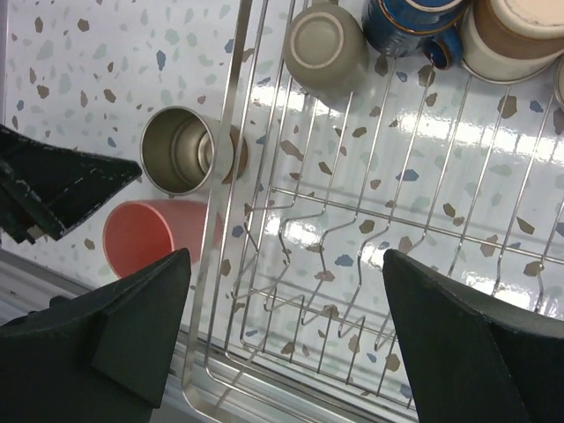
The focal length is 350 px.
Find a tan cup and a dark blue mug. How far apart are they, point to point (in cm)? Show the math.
Tan cup: at (326, 48), depth ≈ 24.9 cm
Dark blue mug: at (405, 22), depth ≈ 21.9 cm
Offset in the image plane ≈ 4.8 cm
Depth offset = 24.9 - 21.9 = 3.0 cm
Total distance = √(offset in the image plane² + depth offset²) = √(4.8² + 3.0²) = 5.7 cm
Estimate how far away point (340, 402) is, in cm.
36.9
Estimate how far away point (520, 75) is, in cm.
24.5
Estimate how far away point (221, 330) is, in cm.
41.0
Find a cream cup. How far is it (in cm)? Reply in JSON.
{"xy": [511, 35], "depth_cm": 19.7}
